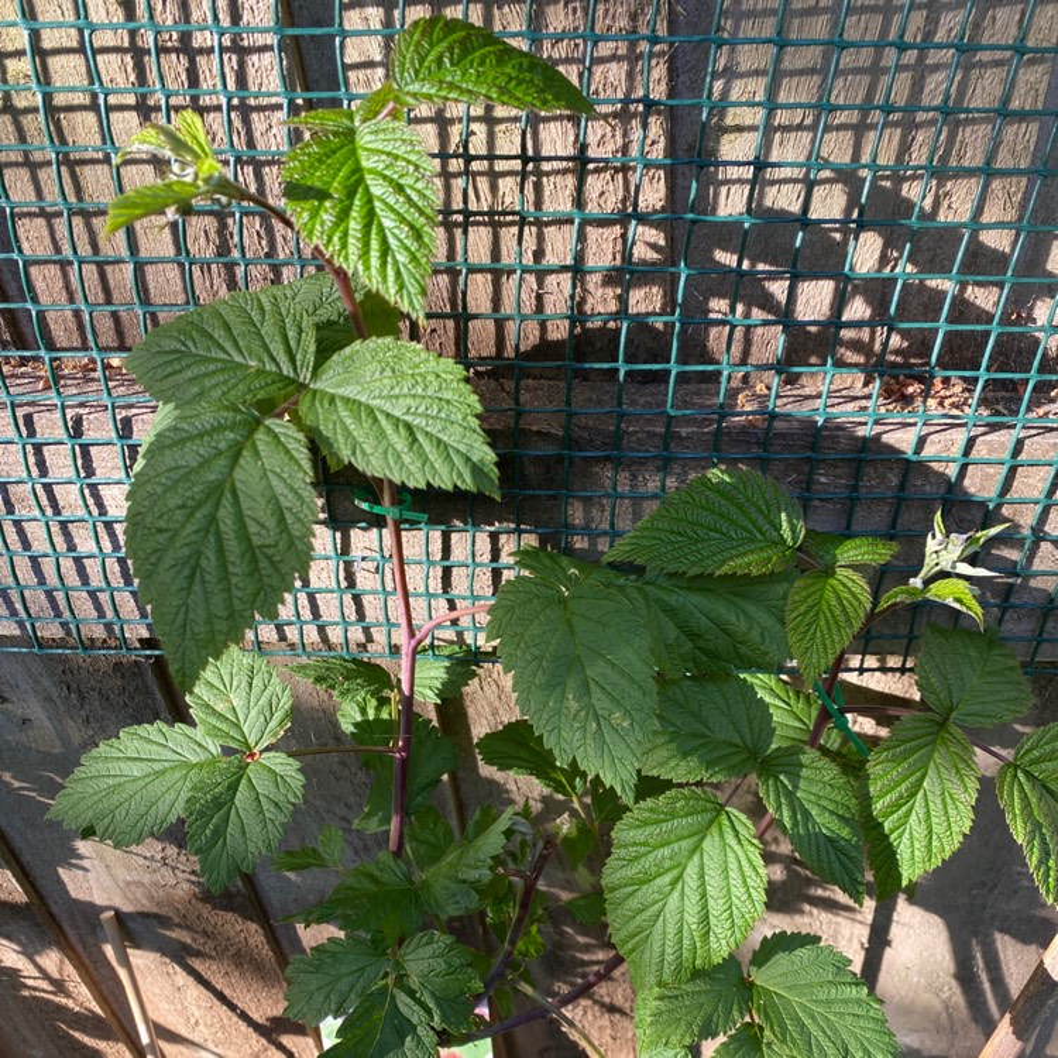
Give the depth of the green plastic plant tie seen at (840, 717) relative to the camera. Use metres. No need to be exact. It's roughly 0.64 metres from the lens.
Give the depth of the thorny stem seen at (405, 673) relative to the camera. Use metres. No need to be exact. It's roughly 0.62 metres from the lens.
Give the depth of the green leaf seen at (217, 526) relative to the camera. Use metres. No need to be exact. It's roughly 0.50 metres from the lens.
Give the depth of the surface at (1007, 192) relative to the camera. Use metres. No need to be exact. It's roughly 0.61 metres from the lens.
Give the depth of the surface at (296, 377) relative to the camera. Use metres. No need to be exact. It's roughly 0.54 metres from the lens.
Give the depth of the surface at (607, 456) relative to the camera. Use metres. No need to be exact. It's roughly 0.64 metres from the lens.
